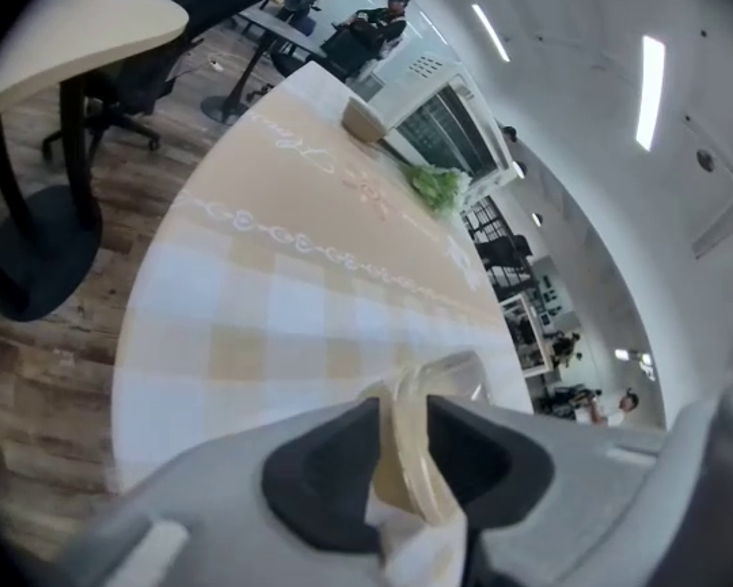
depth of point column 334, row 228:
206 mm
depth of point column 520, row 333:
3720 mm
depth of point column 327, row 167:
245 mm
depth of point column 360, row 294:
192 mm
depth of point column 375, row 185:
324 mm
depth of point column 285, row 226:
163 mm
